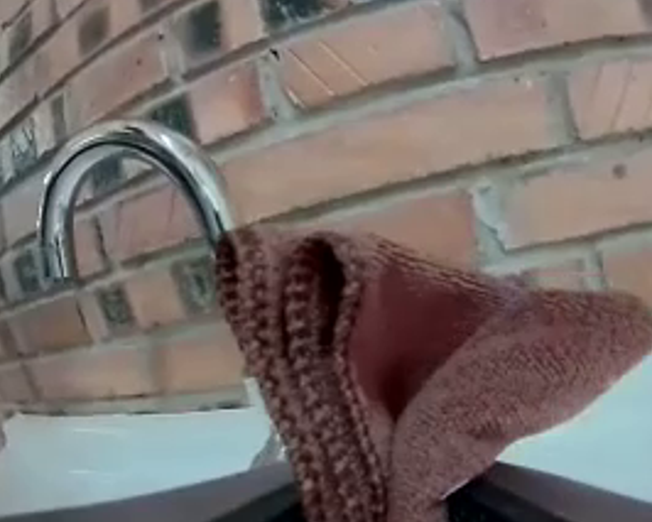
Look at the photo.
measured depth of point (454,165) (centimeters):
21.4
arched chrome faucet in view:
1
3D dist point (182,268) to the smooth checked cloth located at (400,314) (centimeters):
Not visible
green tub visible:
0
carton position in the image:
Can't see any carton
camera depth of point (594,109) (centimeters):
17.8
